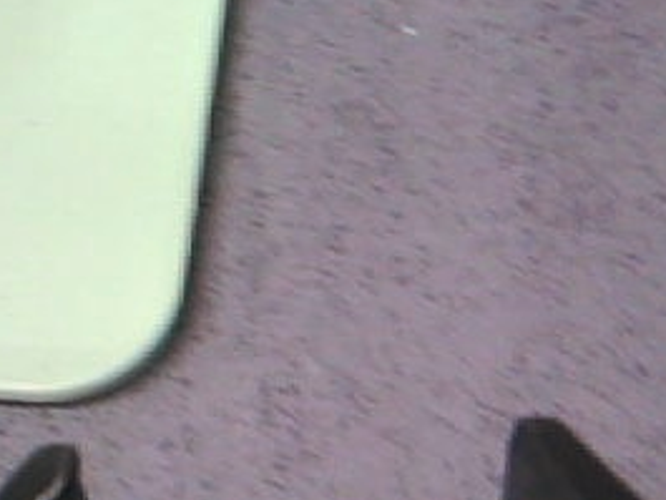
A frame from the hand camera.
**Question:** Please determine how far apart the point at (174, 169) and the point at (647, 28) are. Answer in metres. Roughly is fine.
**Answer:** 0.16 metres.

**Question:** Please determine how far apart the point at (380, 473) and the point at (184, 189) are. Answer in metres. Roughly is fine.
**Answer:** 0.10 metres.

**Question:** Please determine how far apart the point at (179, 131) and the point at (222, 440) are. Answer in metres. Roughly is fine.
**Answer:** 0.10 metres.

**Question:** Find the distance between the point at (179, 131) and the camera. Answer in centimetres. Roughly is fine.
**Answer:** 38 centimetres.

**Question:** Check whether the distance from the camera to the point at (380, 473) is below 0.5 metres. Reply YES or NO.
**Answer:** YES.

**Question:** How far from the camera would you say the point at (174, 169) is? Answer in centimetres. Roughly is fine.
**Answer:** 37 centimetres.

